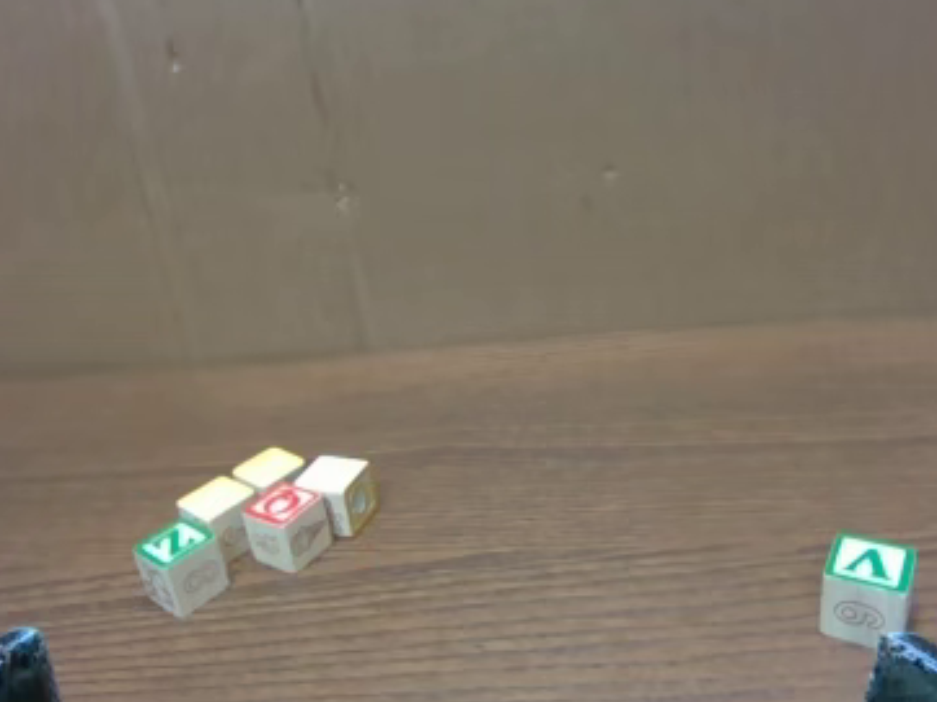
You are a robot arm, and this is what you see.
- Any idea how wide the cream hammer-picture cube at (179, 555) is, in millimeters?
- 38 mm or so.
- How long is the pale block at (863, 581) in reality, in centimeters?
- Somewhere around 4.1 cm.
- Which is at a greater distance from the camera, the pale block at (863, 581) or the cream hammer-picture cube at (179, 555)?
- The cream hammer-picture cube is more distant.
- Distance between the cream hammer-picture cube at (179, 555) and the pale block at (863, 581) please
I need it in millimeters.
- 293 mm
